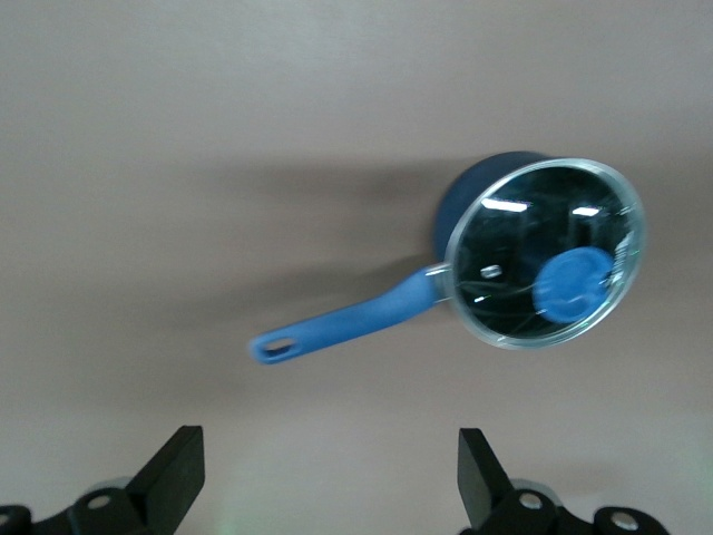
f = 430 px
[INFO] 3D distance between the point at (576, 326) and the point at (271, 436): 35.9 centimetres.
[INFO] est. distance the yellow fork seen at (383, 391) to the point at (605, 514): No yellow fork in this image.
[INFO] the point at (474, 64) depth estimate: 37.7 centimetres.
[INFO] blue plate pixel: Not found.
